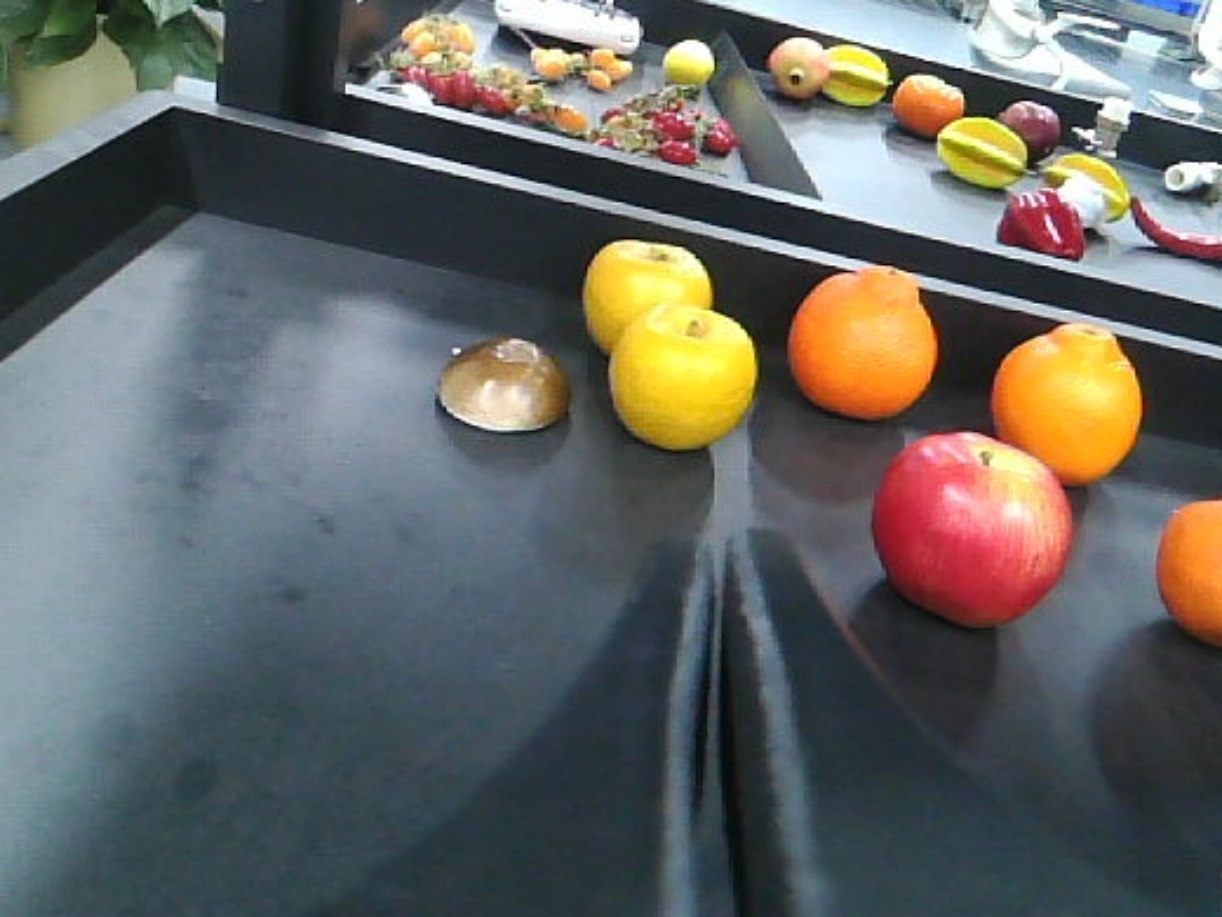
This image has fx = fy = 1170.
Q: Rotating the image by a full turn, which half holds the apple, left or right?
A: right
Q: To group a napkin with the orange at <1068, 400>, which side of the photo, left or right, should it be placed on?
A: right
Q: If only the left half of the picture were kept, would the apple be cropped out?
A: yes
